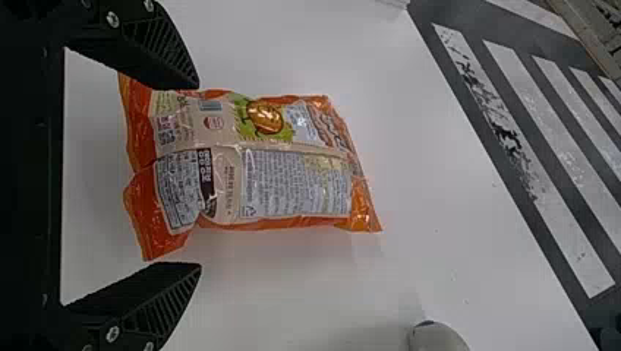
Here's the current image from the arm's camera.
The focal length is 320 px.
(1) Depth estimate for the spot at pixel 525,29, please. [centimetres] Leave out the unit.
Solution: 387.6
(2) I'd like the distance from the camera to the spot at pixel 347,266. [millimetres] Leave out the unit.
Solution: 321
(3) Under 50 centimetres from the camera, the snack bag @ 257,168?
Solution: Yep.
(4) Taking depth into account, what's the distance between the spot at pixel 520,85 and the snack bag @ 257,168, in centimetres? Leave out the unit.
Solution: 339.2
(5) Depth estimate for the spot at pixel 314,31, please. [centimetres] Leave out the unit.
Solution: 49.4
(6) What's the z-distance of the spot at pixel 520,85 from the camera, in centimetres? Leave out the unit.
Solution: 291.3
